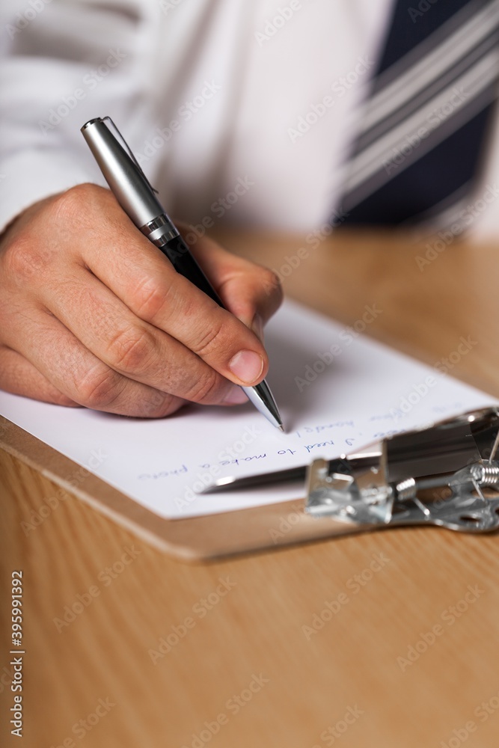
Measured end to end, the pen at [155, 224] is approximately 12.6 centimeters.
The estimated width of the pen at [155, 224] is 1.1 centimeters.
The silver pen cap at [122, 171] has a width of 1.3 centimeters.
